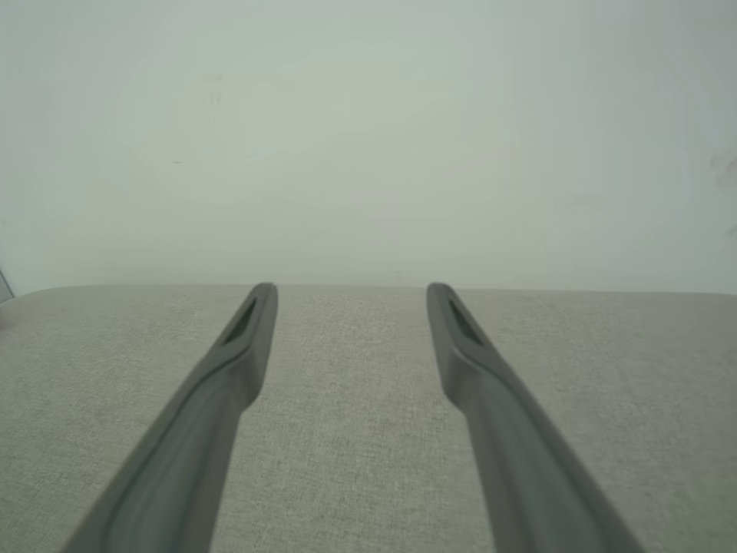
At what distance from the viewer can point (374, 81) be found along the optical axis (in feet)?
1.73

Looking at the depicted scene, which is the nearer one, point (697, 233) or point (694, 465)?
point (694, 465)

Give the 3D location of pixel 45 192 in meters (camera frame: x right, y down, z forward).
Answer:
(-0.674, -0.176, 0.727)

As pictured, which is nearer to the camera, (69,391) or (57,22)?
(69,391)

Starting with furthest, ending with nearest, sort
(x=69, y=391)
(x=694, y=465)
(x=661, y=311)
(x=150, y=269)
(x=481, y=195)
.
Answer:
(x=150, y=269) → (x=481, y=195) → (x=661, y=311) → (x=69, y=391) → (x=694, y=465)

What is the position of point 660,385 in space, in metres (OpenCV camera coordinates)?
(0.220, 0.083, 0.288)

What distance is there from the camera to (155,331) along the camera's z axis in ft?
1.34

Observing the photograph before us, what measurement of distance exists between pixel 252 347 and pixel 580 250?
599 mm

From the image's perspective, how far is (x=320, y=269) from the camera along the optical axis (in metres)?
0.67

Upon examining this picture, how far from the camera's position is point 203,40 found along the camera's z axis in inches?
21.47

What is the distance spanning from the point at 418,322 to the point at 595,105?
37.8cm

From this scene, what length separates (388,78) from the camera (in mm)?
524

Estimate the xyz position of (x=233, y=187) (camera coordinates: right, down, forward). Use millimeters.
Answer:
(-235, -155, 639)

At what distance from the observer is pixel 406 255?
63.2cm

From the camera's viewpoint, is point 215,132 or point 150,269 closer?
point 215,132

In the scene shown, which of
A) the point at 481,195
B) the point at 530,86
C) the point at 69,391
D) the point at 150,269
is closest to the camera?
the point at 69,391

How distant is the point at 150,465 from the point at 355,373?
264 mm

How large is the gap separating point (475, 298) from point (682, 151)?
1.144ft

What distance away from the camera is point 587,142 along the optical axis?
1.680 feet

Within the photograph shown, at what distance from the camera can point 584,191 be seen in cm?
53.8

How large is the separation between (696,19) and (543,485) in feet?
2.03

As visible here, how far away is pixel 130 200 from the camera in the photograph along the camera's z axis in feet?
2.28
